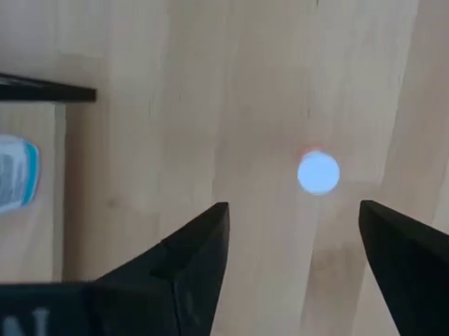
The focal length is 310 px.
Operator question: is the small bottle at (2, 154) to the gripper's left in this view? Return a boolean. true
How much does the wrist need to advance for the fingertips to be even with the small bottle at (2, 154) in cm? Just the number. 8.9
